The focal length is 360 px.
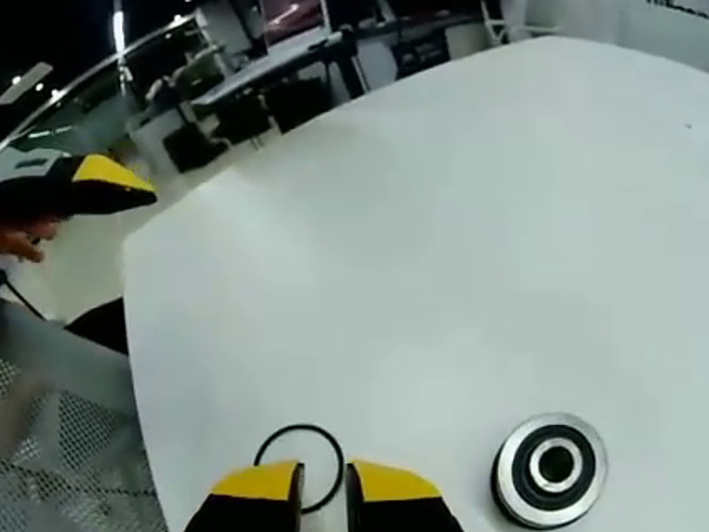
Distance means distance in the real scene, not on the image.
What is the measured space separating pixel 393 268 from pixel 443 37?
222.6 cm

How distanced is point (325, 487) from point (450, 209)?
19.4 cm

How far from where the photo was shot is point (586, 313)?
15.0 cm

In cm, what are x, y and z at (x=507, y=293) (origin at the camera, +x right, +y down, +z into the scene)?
(8.2, 1.4, 17.5)

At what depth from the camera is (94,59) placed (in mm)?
3304

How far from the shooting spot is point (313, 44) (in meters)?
0.50

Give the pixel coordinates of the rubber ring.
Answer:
(340,457)

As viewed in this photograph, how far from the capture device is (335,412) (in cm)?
15.3

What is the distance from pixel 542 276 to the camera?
176mm

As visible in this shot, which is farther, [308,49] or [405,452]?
[308,49]

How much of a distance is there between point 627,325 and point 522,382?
67 millimetres

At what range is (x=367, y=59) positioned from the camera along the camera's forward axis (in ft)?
5.88

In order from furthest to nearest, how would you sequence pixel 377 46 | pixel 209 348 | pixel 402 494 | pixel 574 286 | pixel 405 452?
pixel 377 46 → pixel 209 348 → pixel 574 286 → pixel 405 452 → pixel 402 494

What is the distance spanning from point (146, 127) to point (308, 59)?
3.52 meters

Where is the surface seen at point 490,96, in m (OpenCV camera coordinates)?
(0.186, -0.228, 0.411)

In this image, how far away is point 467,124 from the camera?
353 millimetres

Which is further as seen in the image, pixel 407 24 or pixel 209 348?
pixel 407 24

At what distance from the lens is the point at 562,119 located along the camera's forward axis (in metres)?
0.32
